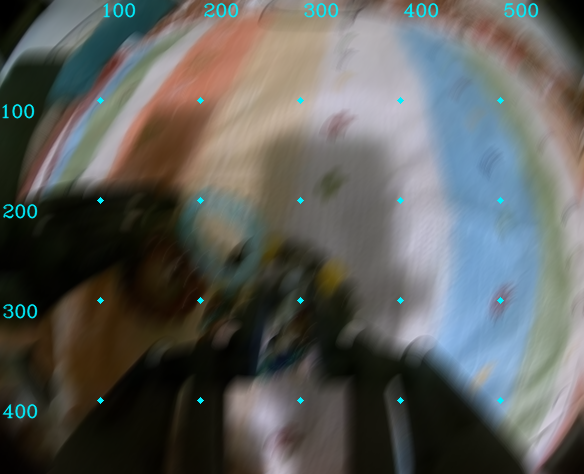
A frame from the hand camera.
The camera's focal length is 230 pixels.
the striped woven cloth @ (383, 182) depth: 5.3 inches.
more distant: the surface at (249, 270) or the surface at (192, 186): The surface at (192, 186).
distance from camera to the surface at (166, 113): 7.4 inches.
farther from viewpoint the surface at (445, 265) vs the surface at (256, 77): The surface at (256, 77).
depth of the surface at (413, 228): 4.9 inches.
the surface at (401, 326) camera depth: 4.4 inches.
